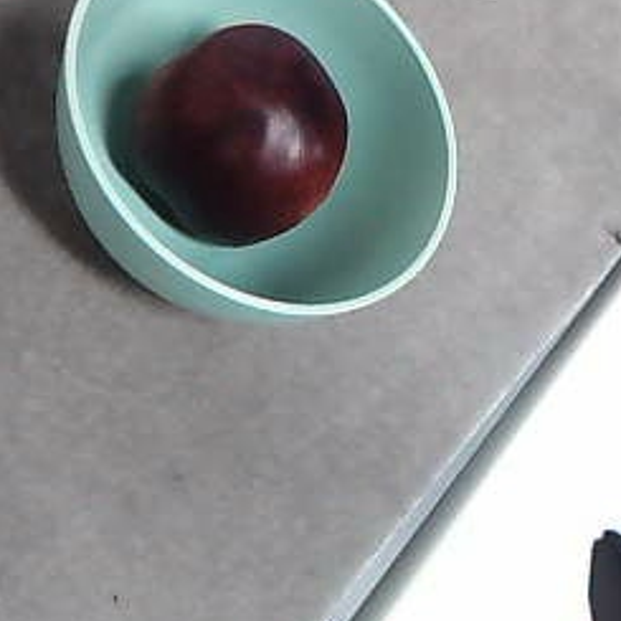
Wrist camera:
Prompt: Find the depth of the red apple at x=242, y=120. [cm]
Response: about 31.1 cm

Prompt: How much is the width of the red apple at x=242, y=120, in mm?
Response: about 62 mm

